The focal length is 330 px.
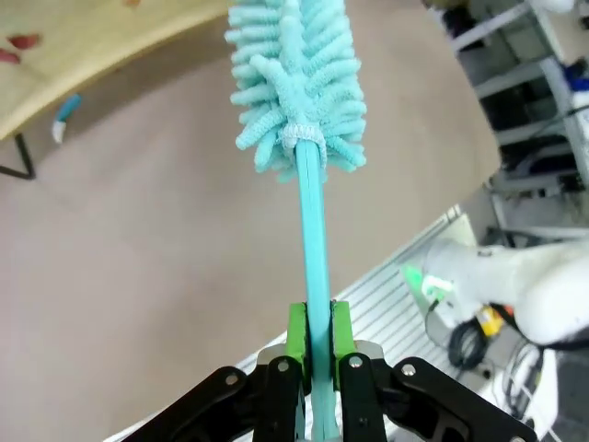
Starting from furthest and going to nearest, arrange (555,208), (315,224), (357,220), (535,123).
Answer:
(555,208) → (535,123) → (357,220) → (315,224)

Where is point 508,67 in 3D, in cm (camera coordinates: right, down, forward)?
(167.7, -126.0, 206.7)

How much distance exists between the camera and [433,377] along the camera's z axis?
92mm

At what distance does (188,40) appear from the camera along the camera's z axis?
0.443 meters

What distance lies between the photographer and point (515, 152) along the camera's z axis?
1.709 meters

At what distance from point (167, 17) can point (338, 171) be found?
1.125 ft

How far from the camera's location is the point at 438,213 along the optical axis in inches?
23.67

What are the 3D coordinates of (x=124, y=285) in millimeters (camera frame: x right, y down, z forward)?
(-243, 84, 423)

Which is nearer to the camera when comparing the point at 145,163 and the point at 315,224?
the point at 315,224

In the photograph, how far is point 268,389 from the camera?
3.69 inches

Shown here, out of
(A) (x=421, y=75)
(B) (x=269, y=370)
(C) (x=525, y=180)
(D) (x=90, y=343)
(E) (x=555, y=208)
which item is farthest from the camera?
(E) (x=555, y=208)

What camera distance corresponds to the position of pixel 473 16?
1.802 meters

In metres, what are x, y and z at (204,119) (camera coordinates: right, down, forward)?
(-0.134, -0.155, 0.456)

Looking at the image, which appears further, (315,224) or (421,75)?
(421,75)

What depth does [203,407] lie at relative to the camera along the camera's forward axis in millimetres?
87

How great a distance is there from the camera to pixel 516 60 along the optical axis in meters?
2.105

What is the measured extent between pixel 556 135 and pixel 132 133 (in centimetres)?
199.8

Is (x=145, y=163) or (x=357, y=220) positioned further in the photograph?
(x=357, y=220)

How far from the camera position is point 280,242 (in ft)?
1.631

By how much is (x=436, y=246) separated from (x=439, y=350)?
0.289 meters

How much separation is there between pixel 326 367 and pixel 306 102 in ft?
0.363

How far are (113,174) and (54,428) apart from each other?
438mm

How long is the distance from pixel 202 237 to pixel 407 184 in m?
0.360
